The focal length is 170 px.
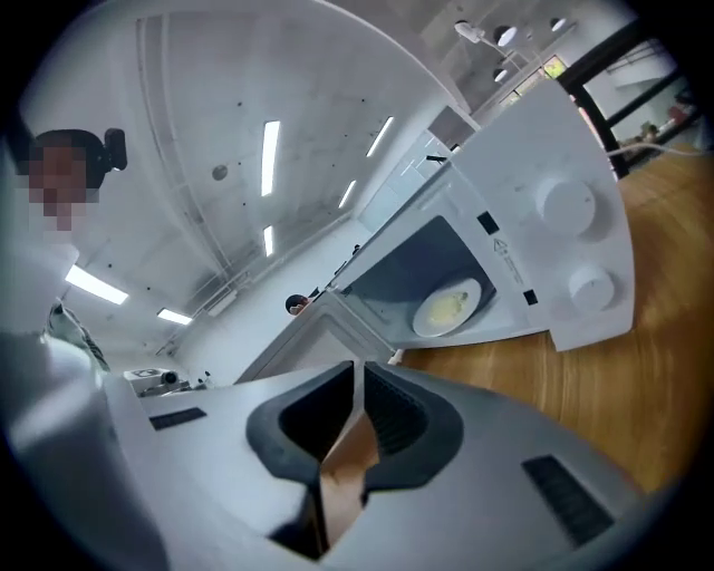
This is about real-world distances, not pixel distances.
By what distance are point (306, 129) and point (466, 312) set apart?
3.985 meters

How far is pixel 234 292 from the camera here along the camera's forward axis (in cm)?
392.1

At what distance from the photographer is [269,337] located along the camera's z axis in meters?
4.305

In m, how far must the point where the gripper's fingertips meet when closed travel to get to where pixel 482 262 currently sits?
0.172

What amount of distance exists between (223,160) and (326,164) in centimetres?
289.1

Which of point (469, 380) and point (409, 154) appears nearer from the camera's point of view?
point (469, 380)

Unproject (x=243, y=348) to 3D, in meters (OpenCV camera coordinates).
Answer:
(-3.168, 1.805, 3.948)

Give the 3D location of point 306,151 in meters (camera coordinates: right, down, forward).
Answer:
(-1.166, -2.914, 3.085)

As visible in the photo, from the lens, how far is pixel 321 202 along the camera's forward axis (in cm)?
549.3

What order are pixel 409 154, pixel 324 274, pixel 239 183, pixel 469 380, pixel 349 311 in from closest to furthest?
pixel 469 380 < pixel 349 311 < pixel 239 183 < pixel 409 154 < pixel 324 274

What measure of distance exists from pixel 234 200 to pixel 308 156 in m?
1.925

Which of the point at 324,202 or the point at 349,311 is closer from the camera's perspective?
the point at 349,311

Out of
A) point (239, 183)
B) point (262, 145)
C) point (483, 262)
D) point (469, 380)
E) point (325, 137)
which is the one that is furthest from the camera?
point (325, 137)

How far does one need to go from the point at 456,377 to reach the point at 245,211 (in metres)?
4.254

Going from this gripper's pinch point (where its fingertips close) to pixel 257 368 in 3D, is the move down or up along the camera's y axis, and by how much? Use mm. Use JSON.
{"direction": "down", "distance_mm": 109}

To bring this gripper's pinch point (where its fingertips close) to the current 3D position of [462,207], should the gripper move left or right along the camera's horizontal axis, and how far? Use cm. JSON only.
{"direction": "right", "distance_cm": 11.0}

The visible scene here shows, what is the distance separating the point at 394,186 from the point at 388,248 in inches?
210.47

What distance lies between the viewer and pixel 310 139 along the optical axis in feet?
9.340

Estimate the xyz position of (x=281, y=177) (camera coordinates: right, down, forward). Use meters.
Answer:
(-1.720, -2.339, 3.212)

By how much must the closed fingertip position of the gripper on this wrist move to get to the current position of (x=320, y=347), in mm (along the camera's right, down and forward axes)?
(-74, 83, 232)

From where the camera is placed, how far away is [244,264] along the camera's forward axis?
4132 mm

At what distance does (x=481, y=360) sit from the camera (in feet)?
0.711

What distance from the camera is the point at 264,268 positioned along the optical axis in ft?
14.429

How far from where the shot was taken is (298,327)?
1.085 ft

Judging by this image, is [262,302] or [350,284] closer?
[350,284]

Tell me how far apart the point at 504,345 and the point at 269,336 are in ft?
16.859

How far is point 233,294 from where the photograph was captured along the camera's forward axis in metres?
3.934
